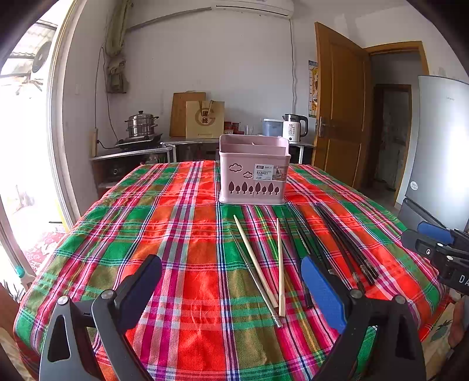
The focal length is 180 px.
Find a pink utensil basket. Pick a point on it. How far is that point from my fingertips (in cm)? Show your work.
Where the fingertips would meet: pixel (232, 252), depth ≈ 13.1 cm
Pink utensil basket: pixel (253, 163), depth ≈ 35.0 cm
Ahead = object depth - fingertip depth = 35.0 - 13.1 = 21.9 cm
Right of the fingertips ≈ 4.1 cm
Down from the fingertips ≈ -11.8 cm
Distance = √(ahead² + right² + down²) = √(21.9² + 4.1² + (-11.8)²) = 25.2 cm
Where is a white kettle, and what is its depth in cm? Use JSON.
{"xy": [292, 124], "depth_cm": 123.9}
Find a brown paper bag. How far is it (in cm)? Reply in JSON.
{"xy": [204, 115], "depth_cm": 129.8}
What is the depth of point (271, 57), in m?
1.313
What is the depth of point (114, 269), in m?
0.197
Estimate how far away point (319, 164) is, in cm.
142.8
